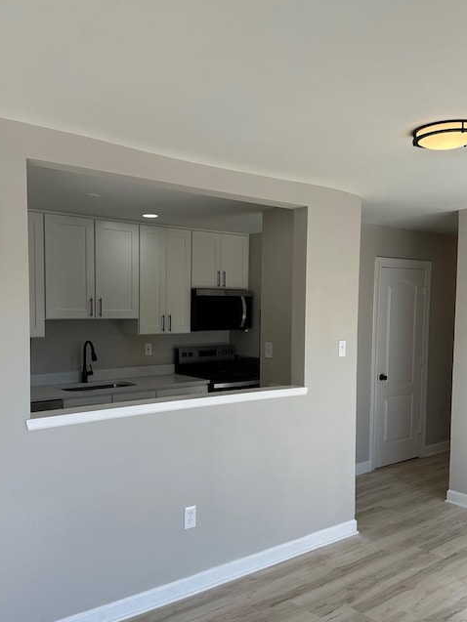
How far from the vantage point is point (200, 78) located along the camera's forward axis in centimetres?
194

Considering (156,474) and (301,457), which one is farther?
(301,457)

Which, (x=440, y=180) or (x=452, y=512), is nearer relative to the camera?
(x=440, y=180)

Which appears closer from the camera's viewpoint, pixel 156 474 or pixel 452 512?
pixel 156 474

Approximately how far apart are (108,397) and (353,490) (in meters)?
1.98

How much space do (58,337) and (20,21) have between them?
3575 mm

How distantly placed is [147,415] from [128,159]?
4.18 feet

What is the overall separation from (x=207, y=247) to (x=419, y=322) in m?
2.29

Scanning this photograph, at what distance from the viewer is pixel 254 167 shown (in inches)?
124

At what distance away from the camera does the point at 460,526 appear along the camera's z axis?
4056mm

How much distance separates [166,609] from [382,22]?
2.76m

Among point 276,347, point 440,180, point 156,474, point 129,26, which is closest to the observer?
point 129,26

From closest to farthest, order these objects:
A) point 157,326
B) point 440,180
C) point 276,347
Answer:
point 440,180 < point 276,347 < point 157,326

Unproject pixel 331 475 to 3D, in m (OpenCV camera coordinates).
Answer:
(0.67, 1.12, 3.80)

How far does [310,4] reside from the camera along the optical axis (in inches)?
57.9

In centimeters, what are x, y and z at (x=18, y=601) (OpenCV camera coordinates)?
(-95, 129, 242)

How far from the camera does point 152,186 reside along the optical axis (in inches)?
126

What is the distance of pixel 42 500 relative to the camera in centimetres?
249

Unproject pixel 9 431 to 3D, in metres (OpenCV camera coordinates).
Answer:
(-0.97, 0.52, 2.40)

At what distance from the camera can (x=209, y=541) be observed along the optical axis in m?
3.12

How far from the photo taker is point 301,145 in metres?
2.73

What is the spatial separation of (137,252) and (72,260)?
60 cm

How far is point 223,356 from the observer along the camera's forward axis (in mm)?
5899
